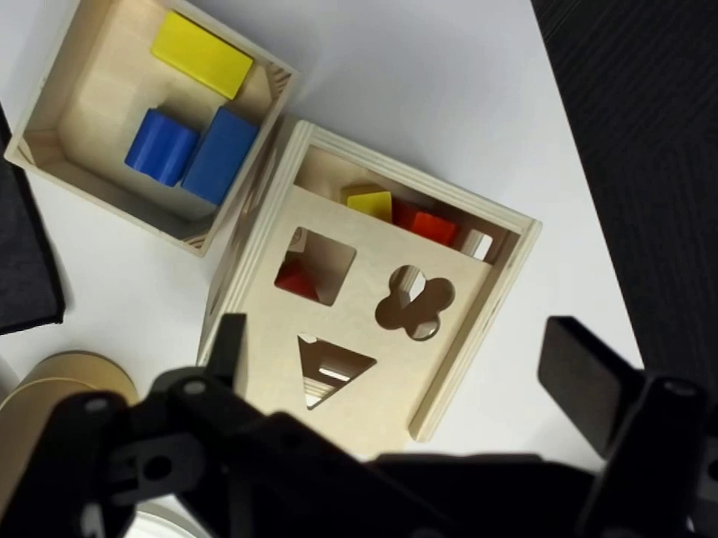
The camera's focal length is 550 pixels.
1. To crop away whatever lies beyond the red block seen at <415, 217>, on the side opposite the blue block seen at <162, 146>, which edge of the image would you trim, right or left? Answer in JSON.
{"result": "right"}
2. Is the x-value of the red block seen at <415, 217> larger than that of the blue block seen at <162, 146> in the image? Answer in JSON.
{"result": "yes"}
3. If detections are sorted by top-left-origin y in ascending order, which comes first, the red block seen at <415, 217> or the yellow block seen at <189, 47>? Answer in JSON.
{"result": "the yellow block"}
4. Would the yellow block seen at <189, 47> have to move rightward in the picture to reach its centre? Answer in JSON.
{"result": "yes"}
